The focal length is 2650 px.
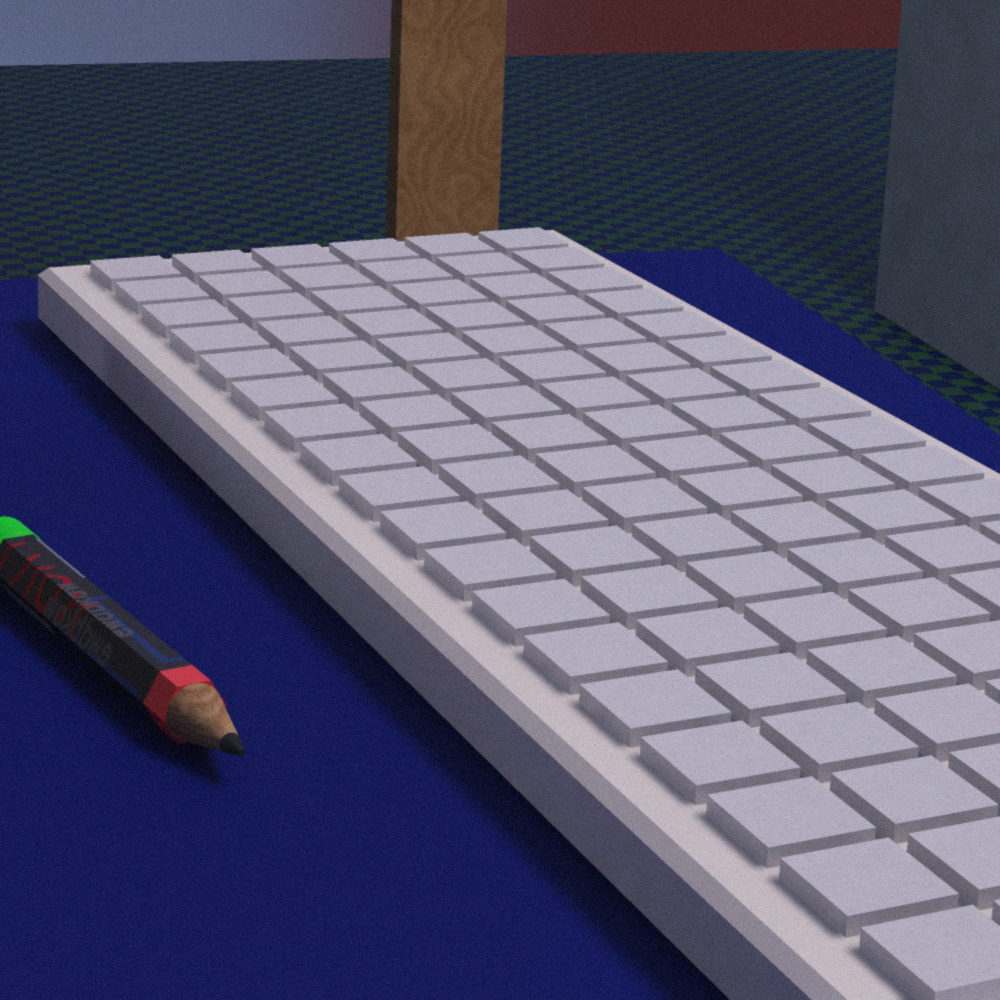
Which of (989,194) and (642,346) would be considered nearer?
(642,346)

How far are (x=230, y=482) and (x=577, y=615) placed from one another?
0.341 feet

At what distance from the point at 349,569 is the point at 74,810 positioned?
0.253 ft

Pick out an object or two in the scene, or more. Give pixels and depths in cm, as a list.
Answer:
- keyboard [618, 575]: 42.2 cm

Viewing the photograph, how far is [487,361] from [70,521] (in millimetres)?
94

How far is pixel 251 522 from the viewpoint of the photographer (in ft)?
1.57

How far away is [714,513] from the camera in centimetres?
45.1

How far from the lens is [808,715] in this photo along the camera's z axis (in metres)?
0.37

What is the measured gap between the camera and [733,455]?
48.1cm

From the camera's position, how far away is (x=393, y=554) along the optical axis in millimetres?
436

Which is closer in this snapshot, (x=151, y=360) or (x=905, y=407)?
(x=151, y=360)

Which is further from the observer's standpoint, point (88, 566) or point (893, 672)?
point (88, 566)

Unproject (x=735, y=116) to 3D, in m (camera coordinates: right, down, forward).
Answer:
(0.404, -0.658, 4.548)

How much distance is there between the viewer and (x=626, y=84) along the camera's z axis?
4782mm

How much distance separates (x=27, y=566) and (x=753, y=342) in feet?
0.61

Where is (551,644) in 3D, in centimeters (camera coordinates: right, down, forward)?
(0.8, 2.2, 39.5)

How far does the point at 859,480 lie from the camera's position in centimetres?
47.1

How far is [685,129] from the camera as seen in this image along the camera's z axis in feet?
14.53
